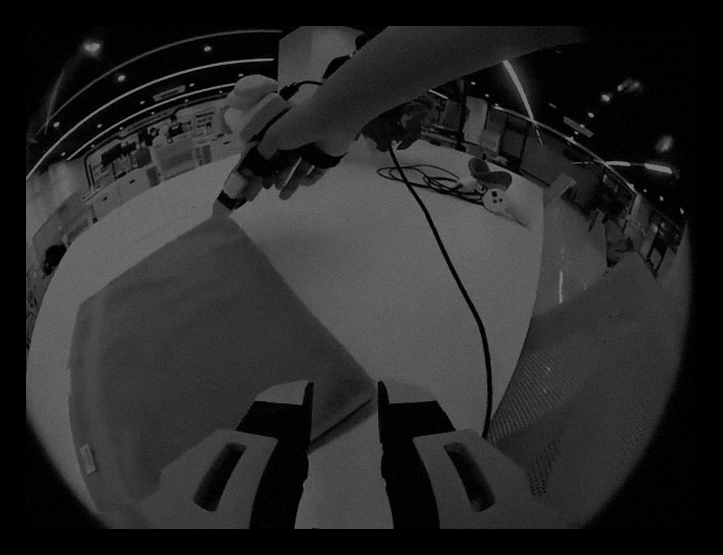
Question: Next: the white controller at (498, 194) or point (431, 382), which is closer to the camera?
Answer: point (431, 382)

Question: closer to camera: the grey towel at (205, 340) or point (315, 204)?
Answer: grey towel at (205, 340)

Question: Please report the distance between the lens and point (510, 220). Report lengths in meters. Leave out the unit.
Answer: 0.425

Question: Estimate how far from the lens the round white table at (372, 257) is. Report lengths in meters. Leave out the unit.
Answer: 0.278

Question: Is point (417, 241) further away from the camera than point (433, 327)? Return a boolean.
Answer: true

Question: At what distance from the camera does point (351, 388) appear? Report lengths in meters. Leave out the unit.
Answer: 0.156

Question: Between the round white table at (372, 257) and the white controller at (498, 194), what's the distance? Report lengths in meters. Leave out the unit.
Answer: 0.393

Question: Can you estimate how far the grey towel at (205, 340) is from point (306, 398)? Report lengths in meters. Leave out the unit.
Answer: 0.146

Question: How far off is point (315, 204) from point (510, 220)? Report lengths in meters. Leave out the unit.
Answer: 0.448

